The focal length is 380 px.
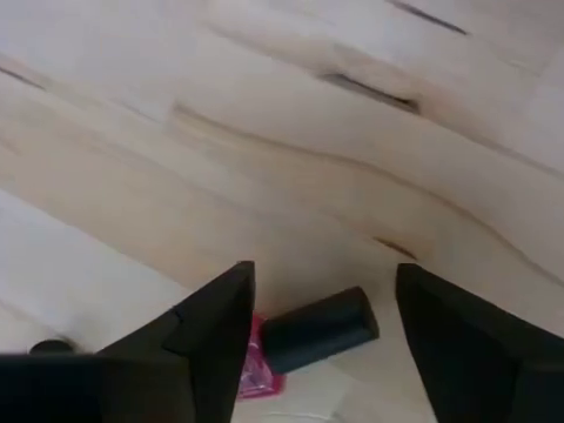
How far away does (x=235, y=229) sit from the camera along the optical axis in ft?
0.389

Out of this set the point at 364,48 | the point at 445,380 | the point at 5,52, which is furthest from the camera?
the point at 5,52

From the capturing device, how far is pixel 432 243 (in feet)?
0.346

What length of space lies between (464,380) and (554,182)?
58mm

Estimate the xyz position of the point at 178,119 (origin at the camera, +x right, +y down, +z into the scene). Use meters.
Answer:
(-0.031, -0.028, 0.114)

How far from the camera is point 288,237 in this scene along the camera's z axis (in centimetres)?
11.5

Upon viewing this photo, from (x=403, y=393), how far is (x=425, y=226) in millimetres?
55

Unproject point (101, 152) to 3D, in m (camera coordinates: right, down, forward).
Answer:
(-0.058, -0.019, 0.123)

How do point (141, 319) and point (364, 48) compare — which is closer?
point (364, 48)

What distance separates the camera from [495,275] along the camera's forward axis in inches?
4.07

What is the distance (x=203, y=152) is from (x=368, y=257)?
2.29 inches

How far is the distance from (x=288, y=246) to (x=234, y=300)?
3.7cm

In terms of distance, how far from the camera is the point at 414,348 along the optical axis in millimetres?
91

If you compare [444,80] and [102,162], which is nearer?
[444,80]

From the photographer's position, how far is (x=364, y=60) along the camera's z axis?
9.9 cm

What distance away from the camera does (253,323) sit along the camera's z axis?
11.8 centimetres

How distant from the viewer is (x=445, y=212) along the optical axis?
10.3 centimetres
